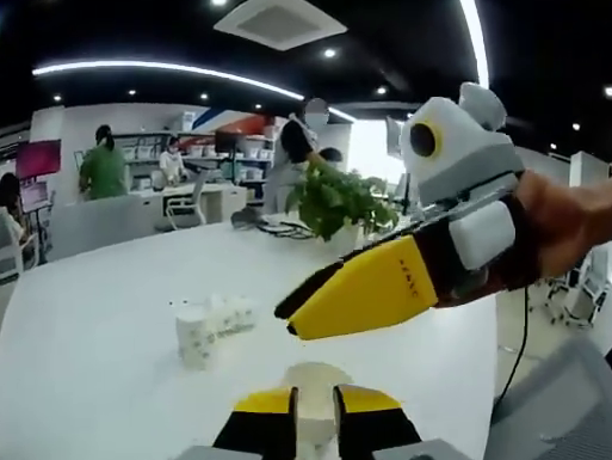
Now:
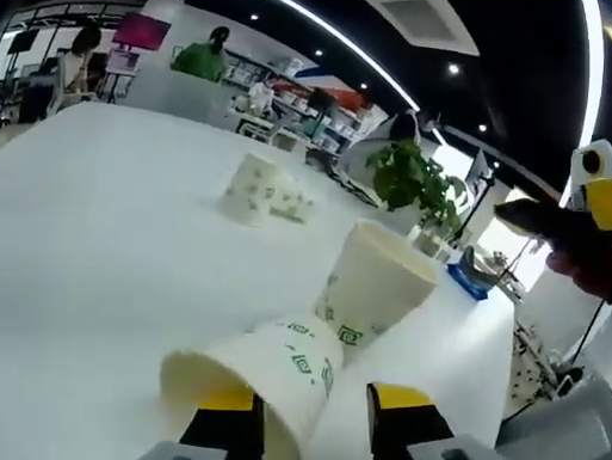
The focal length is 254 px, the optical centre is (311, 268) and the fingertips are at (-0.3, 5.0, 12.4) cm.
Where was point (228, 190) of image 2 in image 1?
[180, 349]
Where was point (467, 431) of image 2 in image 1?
[437, 436]
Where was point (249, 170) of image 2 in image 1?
[187, 333]
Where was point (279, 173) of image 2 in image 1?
[210, 317]
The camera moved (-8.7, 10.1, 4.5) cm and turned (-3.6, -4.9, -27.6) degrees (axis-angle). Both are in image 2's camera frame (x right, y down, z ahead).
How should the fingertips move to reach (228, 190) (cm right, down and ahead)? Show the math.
In image 1: (180, 349)
Lens distortion: too large to triangulate
Estimated depth ≈ 30.3 cm
Right of the camera ≈ -10.7 cm
Down from the camera ≈ -10.0 cm
Offset = (right, down, depth) - fingertips = (-10.7, -10.0, 30.3) - (-0.3, 5.0, 12.4) = (-10.4, -15.0, 17.9) cm
Between the fingers? no
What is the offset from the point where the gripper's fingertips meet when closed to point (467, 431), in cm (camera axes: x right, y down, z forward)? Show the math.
In image 1: (437, 436)
Lens distortion: too large to triangulate
Estimated depth ≈ 18.7 cm
Right of the camera ≈ 16.4 cm
Down from the camera ≈ 17.2 cm
Offset = (right, down, depth) - fingertips = (16.4, 17.2, 18.7) - (-0.3, 5.0, 12.4) = (16.7, 12.2, 6.3) cm
Between the fingers? no
